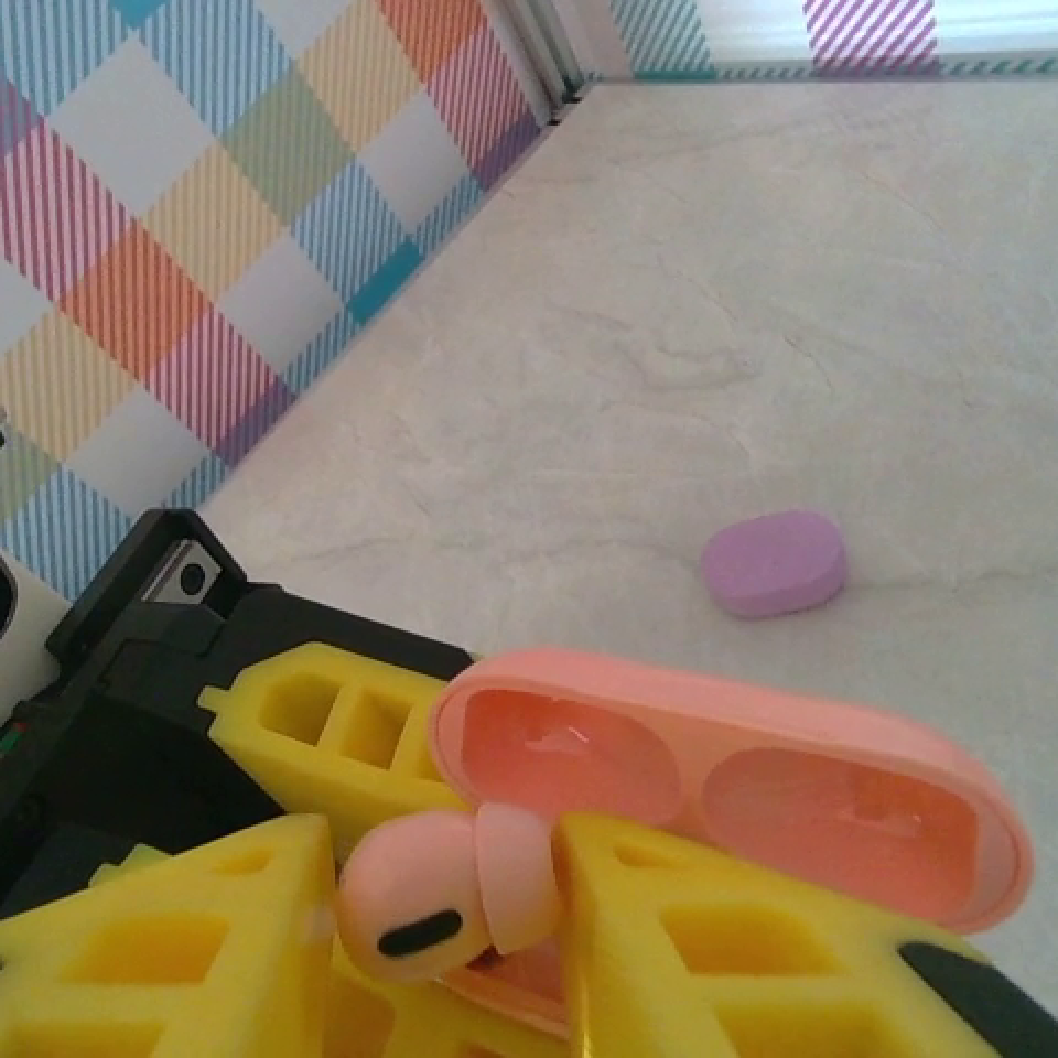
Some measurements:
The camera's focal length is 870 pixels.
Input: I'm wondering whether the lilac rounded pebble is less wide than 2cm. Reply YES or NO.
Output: NO
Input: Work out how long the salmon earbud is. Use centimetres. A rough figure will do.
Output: About 2cm
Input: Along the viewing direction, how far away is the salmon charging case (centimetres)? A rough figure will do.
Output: About 9cm
